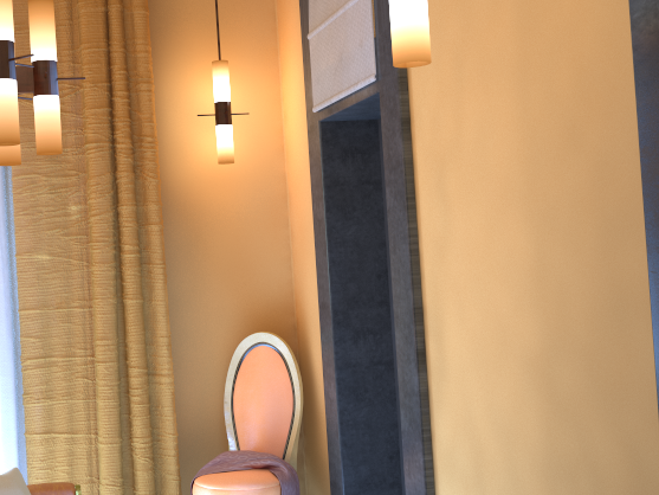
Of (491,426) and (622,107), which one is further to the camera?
(491,426)

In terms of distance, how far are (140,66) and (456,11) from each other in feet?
7.58

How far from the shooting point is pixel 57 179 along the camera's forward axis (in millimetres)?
5212

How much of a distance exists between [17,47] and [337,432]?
97.7 inches

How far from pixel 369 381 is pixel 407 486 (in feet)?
3.10

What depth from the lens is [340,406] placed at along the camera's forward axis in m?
4.93

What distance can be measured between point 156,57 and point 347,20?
4.96ft

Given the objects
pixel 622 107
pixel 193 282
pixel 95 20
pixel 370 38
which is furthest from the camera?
pixel 193 282

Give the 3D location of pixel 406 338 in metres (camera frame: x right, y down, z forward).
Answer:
(0.28, 0.34, 3.98)

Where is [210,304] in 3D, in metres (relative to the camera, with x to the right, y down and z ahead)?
(-0.64, 0.31, 5.58)

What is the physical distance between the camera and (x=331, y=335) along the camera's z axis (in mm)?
4940

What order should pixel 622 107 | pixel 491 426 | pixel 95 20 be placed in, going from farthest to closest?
pixel 95 20 > pixel 491 426 > pixel 622 107

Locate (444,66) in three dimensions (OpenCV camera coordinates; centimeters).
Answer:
(38, -61, 358)

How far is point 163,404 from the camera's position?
17.4ft

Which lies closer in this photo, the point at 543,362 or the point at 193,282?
the point at 543,362

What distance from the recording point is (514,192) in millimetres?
3149

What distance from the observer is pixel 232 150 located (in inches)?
212

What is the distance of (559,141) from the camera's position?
113 inches

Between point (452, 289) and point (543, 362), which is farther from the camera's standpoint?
point (452, 289)

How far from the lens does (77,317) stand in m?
5.25

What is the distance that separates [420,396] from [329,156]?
1455 millimetres

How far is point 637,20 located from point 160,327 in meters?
3.63

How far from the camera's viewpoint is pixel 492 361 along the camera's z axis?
3367 millimetres
